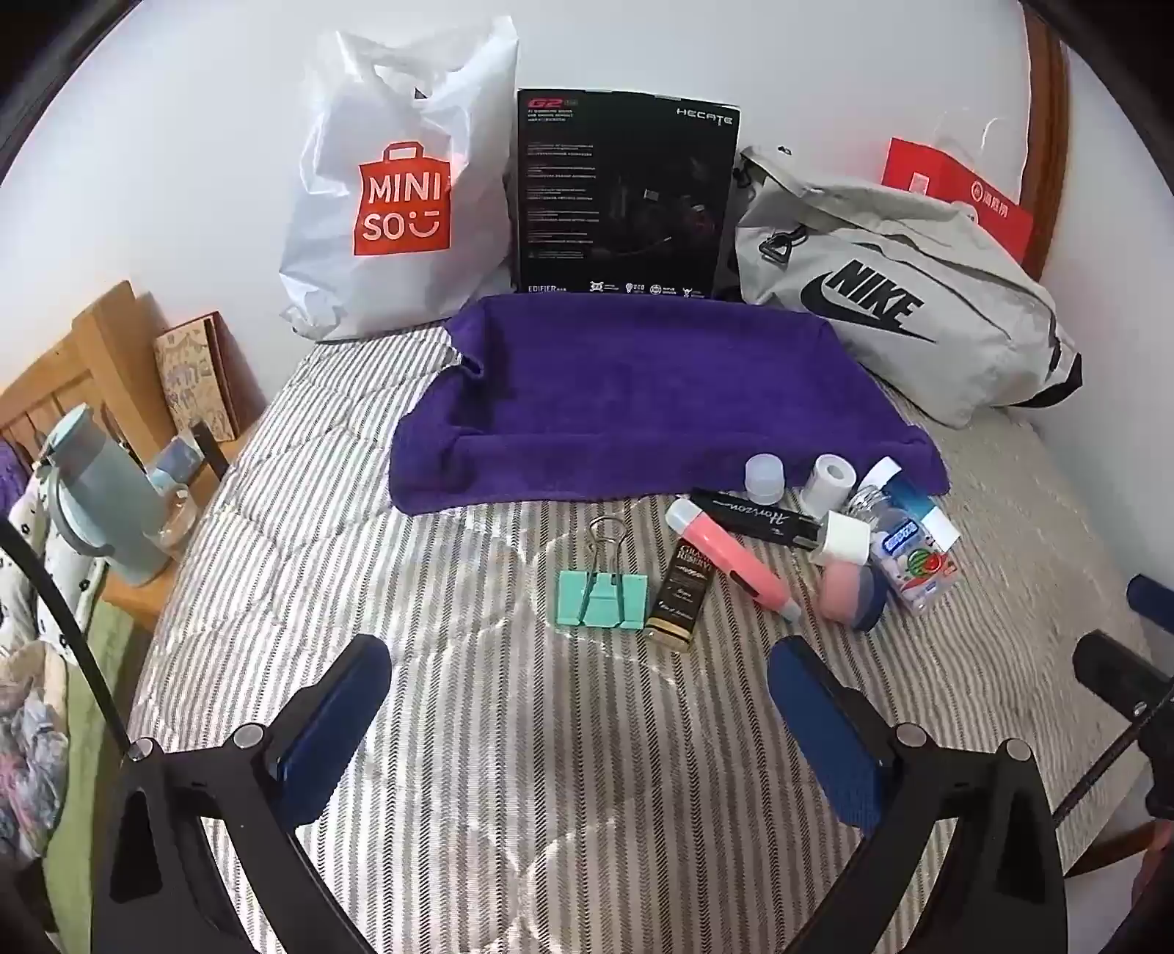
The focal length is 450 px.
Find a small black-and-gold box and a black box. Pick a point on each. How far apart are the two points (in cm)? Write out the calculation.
Small black-and-gold box: pixel (683, 595), depth ≈ 21.2 cm
Black box: pixel (624, 195), depth ≈ 35.6 cm
Gap across the image ≈ 34.4 cm
Depth gap = 35.6 - 21.2 = 14.4 cm
Total distance = √(gap across the image² + depth gap²) = √(34.4² + 14.4²) = 37.3 cm
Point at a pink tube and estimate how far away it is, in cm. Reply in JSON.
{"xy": [734, 562], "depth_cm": 21.6}
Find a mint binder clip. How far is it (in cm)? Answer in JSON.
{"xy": [604, 596], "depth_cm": 20.9}
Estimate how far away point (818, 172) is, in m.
0.301
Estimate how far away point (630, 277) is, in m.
0.425
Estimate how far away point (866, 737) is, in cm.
6.3
